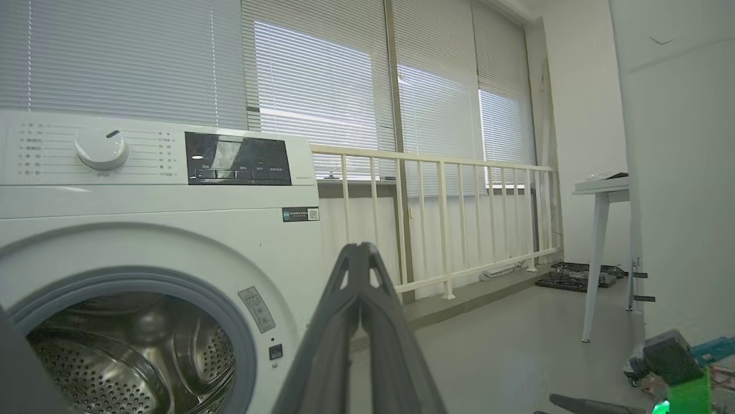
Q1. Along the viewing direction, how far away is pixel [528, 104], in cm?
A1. 264

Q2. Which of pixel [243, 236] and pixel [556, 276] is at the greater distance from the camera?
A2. pixel [556, 276]

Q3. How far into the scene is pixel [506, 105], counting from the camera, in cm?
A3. 245

